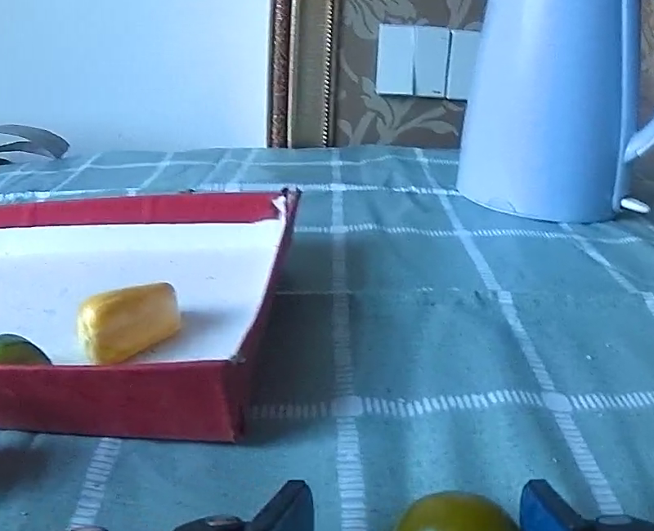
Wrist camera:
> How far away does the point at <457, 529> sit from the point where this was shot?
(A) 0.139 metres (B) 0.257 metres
A
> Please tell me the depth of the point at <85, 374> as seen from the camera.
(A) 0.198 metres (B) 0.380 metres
A
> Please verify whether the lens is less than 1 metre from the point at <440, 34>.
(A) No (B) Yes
B
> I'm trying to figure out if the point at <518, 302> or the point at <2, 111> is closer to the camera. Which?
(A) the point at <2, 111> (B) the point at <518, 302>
B
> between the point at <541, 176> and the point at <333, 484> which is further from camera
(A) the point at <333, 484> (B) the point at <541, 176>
B
